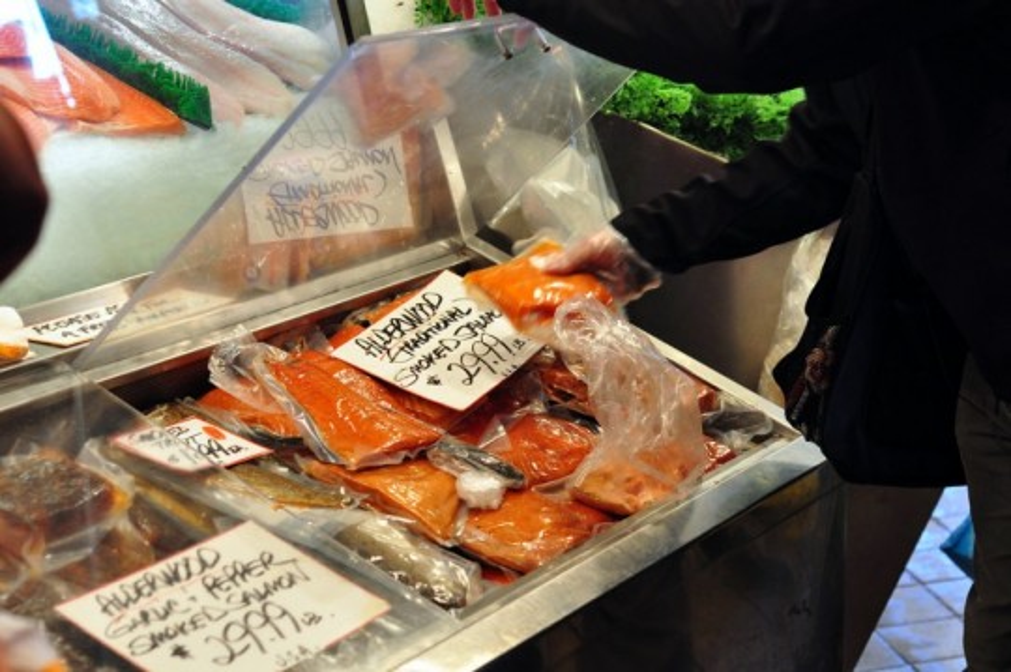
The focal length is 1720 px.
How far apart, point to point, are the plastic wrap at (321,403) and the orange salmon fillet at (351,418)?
0.05 meters
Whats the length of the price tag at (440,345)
0.24 meters
